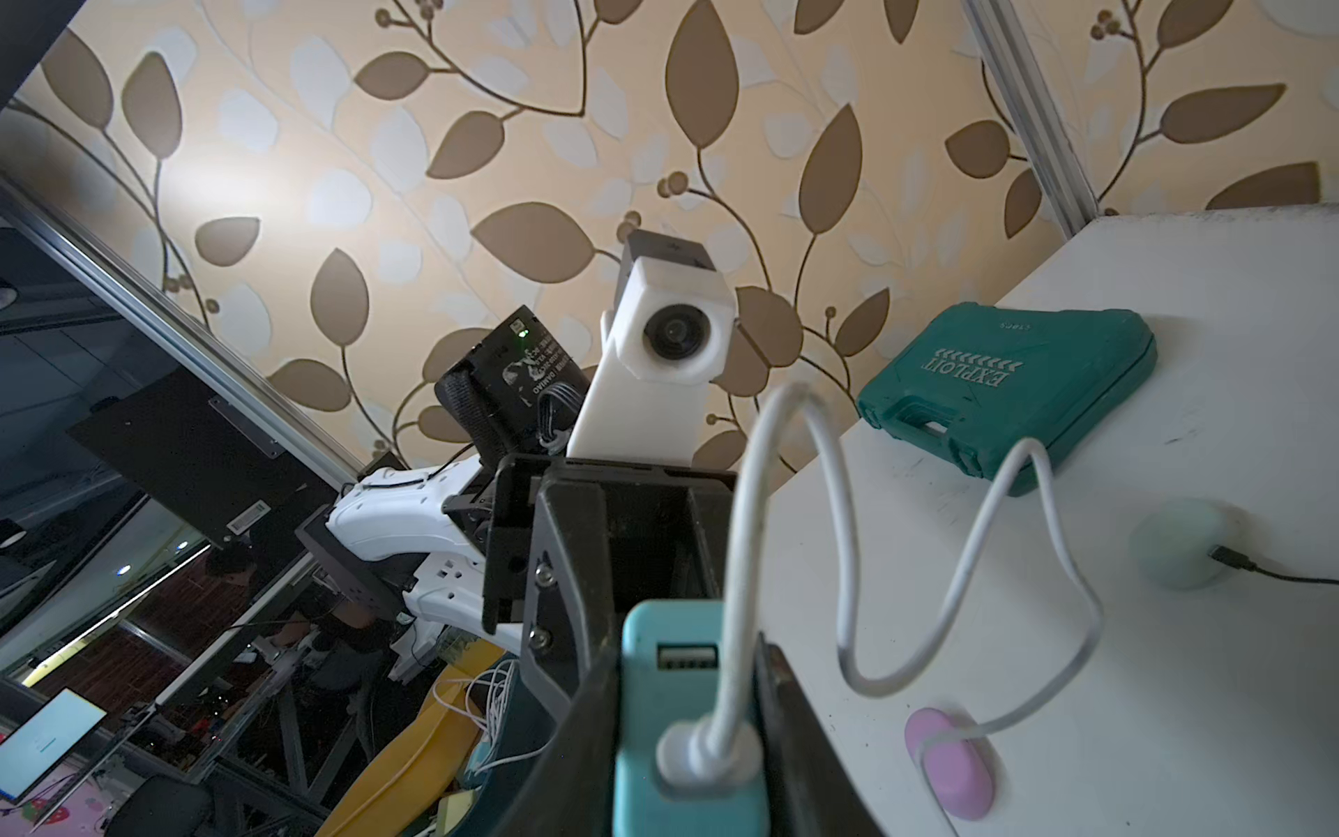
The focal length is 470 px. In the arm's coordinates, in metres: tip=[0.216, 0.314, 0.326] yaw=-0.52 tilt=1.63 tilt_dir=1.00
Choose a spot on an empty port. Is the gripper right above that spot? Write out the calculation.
Empty port: at (685, 655)
Where the gripper would land: (683, 677)
Error right in the picture ≈ 0.006 m
Error up in the picture ≈ -0.003 m
Picture right, in the arm's axes = (cos(yaw), sin(yaw)) = (cos(-0.52), sin(-0.52)) = (0.868, -0.497)
Picture up, in the arm's axes = (-sin(yaw), cos(yaw)) = (0.497, 0.868)
Move = error right × picture right + error up × picture up = 0.006 × (0.868, -0.497) + (-0.003) × (0.497, 0.868) = (0.004, -0.006) m
Goal = tip + move = (0.216, 0.314) + (0.004, -0.006) = (0.220, 0.308) m
Distance to move = √(0.004² + (-0.006)²) = 0.007 m
Lined up (within 0.02 m)? 0.007 < 0.02, so yes
